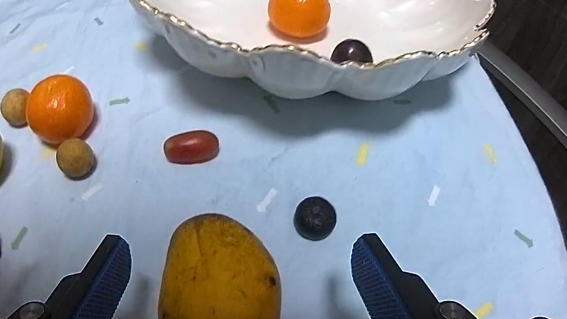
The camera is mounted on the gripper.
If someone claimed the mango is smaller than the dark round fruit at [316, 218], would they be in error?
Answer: Yes
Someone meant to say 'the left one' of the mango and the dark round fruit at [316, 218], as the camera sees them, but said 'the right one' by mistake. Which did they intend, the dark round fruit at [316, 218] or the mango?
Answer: The mango
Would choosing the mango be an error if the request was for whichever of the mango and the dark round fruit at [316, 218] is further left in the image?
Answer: No
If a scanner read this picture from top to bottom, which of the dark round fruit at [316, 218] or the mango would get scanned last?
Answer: The mango
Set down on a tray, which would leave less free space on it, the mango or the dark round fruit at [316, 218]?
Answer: The mango
